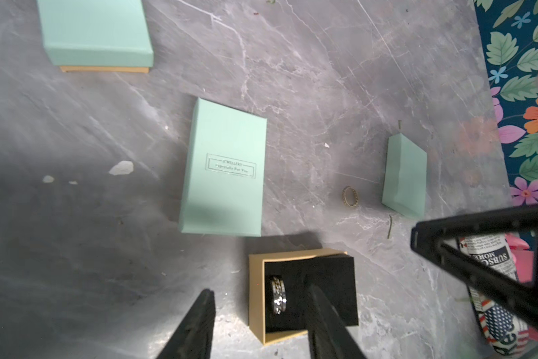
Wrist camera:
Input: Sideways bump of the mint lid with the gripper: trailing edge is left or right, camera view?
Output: Left
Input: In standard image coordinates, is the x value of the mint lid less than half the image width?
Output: No
